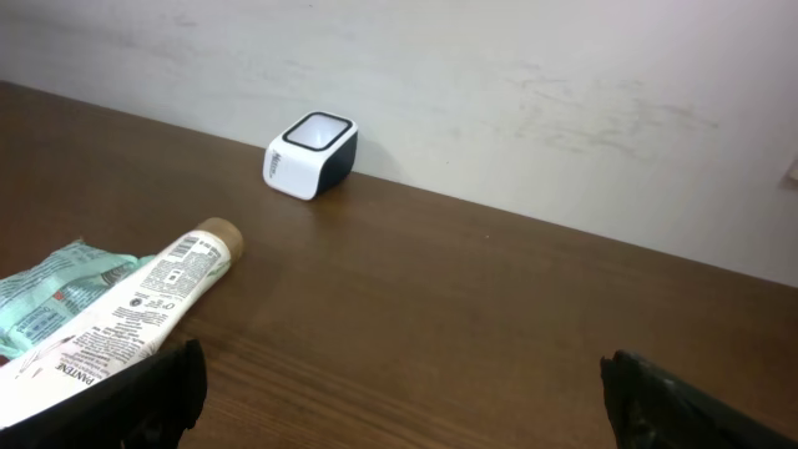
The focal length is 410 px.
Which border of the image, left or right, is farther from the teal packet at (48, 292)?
Right
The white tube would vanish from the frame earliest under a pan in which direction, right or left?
Right
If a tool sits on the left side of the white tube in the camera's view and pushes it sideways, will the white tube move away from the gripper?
No
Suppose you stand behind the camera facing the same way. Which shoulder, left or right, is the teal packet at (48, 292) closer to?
Left
